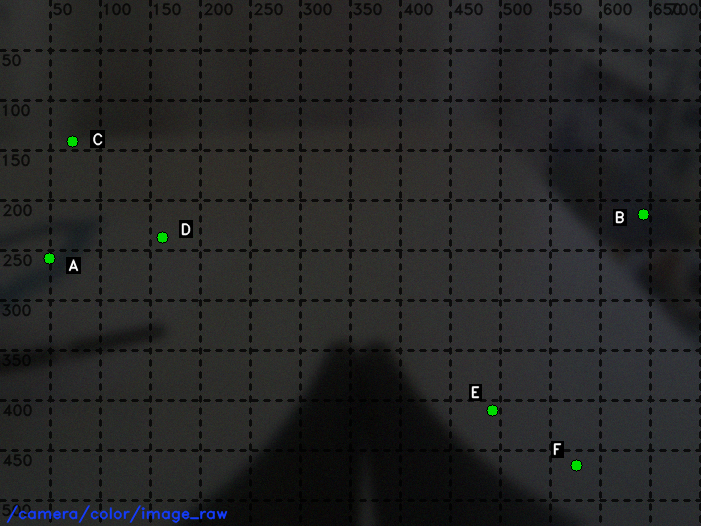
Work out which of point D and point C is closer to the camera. point D
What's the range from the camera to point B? approximately 200.0 cm
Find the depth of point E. approximately 32.1 cm
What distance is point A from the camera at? approximately 47.3 cm
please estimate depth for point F approximately 28.9 cm
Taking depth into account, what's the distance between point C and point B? approximately 193.5 cm
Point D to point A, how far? approximately 9.4 cm
